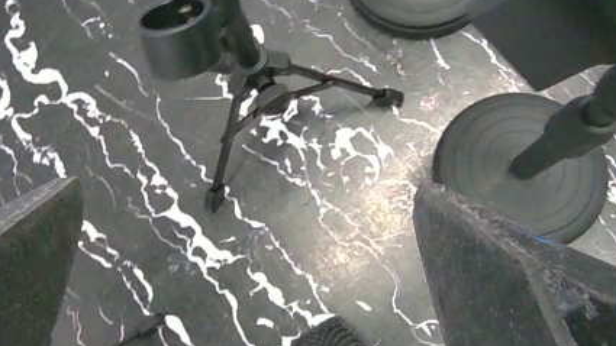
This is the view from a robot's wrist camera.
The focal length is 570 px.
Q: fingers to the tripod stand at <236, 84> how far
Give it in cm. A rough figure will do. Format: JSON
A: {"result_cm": 20}
